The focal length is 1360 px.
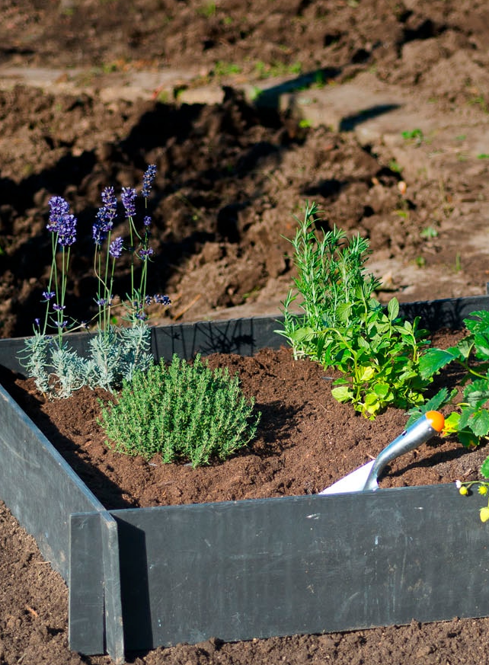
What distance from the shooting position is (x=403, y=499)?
2862 mm

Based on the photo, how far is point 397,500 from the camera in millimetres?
2866

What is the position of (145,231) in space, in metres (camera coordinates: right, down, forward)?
(-0.35, -0.36, 4.95)

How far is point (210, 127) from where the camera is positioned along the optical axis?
587 centimetres

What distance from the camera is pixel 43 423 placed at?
3.52 m

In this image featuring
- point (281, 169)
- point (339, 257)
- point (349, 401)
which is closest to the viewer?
point (349, 401)

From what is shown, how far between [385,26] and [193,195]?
2410 millimetres

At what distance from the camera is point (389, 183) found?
5469 mm

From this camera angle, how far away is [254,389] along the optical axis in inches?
141

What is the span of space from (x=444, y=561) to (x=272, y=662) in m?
0.42

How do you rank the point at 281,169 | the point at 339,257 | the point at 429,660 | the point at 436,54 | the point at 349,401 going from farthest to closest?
1. the point at 436,54
2. the point at 281,169
3. the point at 339,257
4. the point at 349,401
5. the point at 429,660

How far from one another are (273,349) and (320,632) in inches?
42.3

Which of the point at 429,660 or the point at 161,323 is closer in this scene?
the point at 429,660

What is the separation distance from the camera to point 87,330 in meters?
3.80

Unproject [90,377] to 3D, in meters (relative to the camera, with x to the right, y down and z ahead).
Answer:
(-0.40, 0.12, 3.58)

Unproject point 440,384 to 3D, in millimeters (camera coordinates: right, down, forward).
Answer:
(523, 139, 3615)

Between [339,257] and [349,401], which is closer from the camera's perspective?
[349,401]

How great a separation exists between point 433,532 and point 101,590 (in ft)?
2.31

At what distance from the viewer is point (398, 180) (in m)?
5.54

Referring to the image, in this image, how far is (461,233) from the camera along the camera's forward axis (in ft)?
16.4

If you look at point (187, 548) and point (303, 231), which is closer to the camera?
point (187, 548)

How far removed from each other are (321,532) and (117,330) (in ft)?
3.49

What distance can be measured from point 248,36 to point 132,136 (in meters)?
1.66
